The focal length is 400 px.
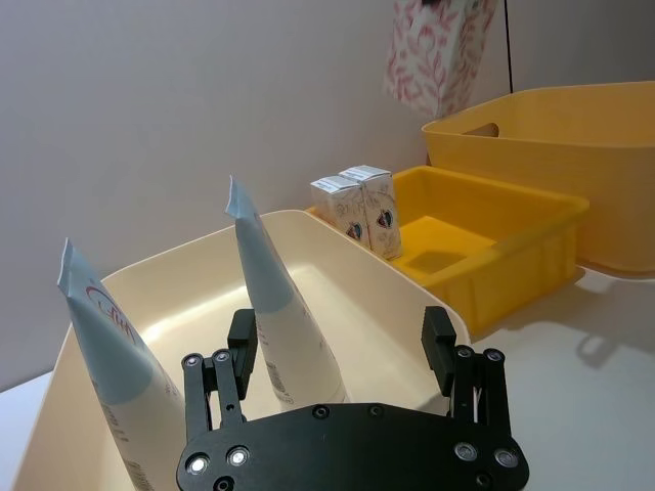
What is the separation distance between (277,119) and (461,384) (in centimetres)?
38.2

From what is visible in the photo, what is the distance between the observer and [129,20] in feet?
1.23

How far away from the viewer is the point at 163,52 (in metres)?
0.39

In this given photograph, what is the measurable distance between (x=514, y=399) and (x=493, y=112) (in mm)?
424

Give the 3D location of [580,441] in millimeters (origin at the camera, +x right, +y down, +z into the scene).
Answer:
(147, 112, 230)

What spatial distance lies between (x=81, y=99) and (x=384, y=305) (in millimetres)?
341

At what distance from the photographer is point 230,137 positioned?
0.44m

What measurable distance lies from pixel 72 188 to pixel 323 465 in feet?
1.33

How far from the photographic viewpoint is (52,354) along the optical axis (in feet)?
1.45

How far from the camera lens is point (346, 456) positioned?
110 mm

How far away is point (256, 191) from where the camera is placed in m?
0.47

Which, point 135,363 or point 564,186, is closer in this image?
point 135,363

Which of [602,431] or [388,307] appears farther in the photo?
[388,307]

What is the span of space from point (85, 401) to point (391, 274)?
10.03 inches

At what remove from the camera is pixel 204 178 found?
0.45 metres

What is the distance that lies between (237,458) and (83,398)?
0.856 ft

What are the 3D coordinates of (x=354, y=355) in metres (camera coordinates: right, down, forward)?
(0.024, 0.091, 0.338)

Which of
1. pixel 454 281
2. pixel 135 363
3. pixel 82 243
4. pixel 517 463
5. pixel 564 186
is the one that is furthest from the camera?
pixel 82 243

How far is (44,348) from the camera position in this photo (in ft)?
1.43

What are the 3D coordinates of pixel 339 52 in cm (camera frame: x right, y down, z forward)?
(1.5, -22.3, 46.0)

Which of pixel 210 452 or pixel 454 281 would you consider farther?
pixel 454 281

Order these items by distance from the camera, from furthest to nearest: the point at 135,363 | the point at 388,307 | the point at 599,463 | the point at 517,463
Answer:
the point at 388,307
the point at 599,463
the point at 135,363
the point at 517,463

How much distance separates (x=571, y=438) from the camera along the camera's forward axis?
0.23 metres
